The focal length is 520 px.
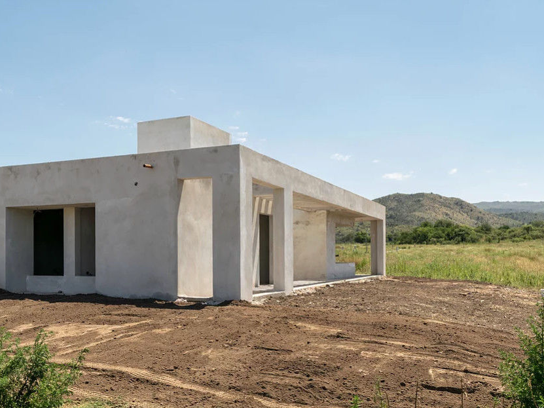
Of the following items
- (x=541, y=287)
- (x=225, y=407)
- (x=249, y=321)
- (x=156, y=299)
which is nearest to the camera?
(x=225, y=407)

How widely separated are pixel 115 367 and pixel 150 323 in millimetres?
2816

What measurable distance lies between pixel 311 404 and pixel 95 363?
3297 mm

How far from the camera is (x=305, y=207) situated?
828 inches

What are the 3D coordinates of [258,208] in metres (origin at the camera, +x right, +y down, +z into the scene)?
(-0.47, 0.17, 18.51)

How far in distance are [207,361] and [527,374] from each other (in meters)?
3.97

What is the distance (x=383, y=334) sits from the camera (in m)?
8.55

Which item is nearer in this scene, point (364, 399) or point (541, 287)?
point (364, 399)

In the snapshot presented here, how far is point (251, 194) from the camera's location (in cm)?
1232

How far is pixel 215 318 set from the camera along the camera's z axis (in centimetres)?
979

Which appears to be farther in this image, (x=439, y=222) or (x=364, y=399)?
(x=439, y=222)

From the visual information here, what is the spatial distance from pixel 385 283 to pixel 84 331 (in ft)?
46.1

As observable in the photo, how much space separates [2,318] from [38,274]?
623 centimetres

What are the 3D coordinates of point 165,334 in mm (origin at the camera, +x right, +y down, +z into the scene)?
(-1790, 2194, 8598)

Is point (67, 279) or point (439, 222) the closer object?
point (67, 279)

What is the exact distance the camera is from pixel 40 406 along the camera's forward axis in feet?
14.8

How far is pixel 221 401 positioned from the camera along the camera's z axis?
550cm

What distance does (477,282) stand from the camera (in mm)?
20552

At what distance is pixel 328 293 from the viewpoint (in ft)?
50.9

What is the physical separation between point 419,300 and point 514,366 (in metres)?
9.60

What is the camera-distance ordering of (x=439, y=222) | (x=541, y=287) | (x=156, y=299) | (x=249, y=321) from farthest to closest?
(x=439, y=222)
(x=541, y=287)
(x=156, y=299)
(x=249, y=321)

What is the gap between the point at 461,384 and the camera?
5667mm

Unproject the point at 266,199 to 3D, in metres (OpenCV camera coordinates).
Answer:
(-0.22, -0.17, 19.30)
